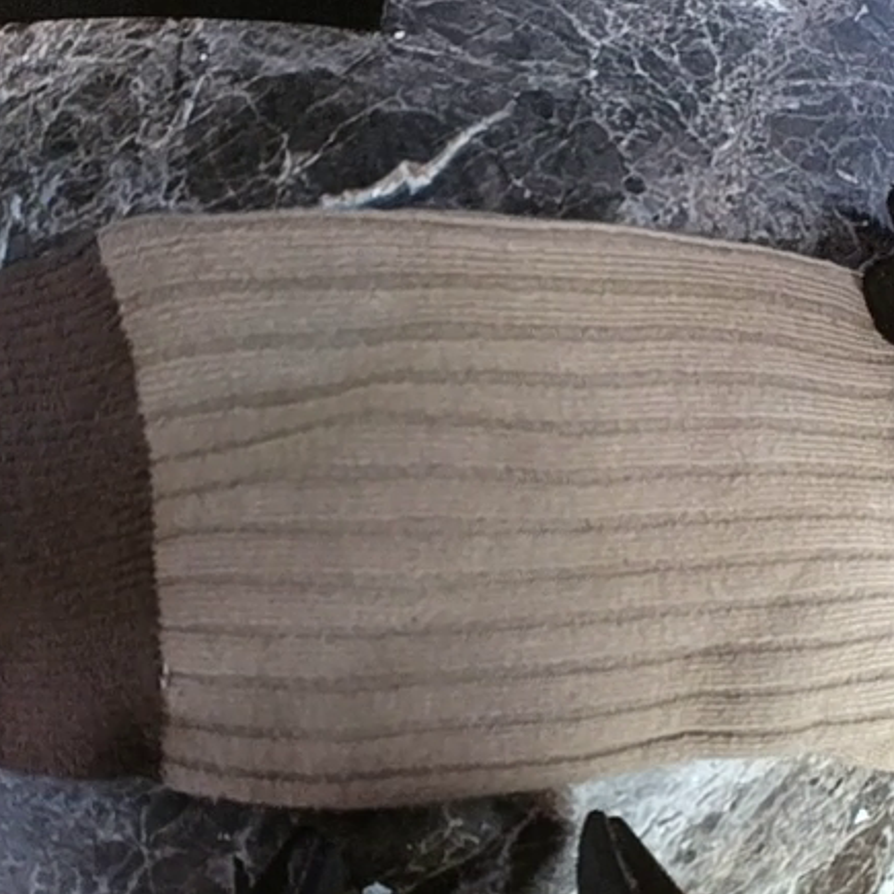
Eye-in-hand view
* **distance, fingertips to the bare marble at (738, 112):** 13.1 cm
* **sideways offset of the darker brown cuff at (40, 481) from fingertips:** left 5.9 cm
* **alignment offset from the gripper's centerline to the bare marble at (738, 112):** right 5.1 cm, up 10.1 cm
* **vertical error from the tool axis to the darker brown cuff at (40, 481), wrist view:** up 4.8 cm
